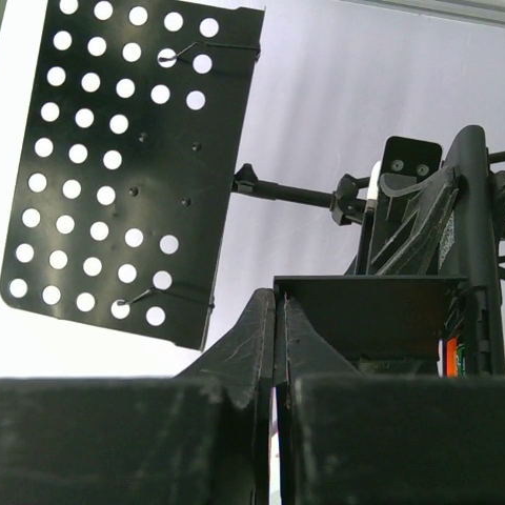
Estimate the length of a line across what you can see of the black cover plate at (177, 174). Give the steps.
True size ≈ 25.9 cm
Opposite edges: (24, 142), (231, 180)
Apparent size = √((231 - 24)² + (180 - 142)²) = 210 px
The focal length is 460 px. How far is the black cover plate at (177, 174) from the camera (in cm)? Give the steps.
Depth = focal length × true size / apparent size = 460 × 25.9 / 210 = 56.7 cm
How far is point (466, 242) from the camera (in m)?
0.165
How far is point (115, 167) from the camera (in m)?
0.538
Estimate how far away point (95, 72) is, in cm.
53.8
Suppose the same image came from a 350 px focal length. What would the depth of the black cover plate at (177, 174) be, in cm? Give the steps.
Depth = focal length × true size / apparent size = 350 × 25.9 / 210 = 43.2 cm
